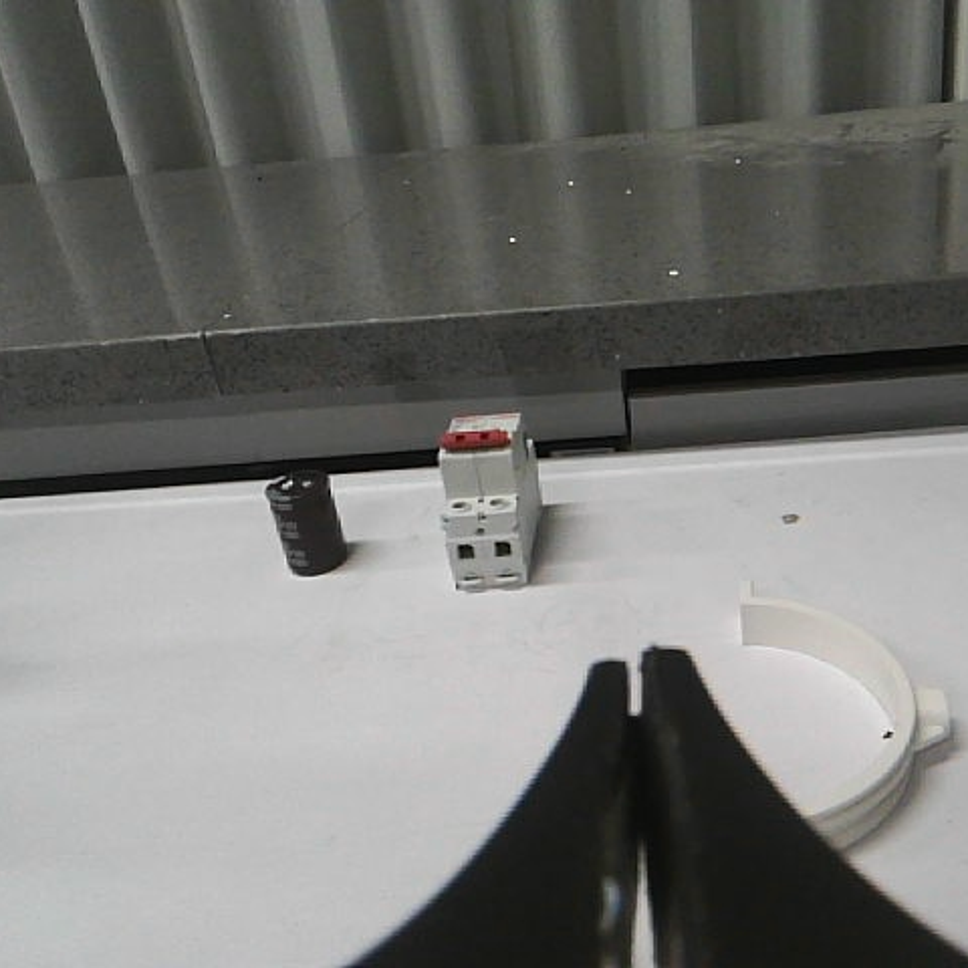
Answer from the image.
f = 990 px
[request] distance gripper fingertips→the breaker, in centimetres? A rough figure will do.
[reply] 35cm.
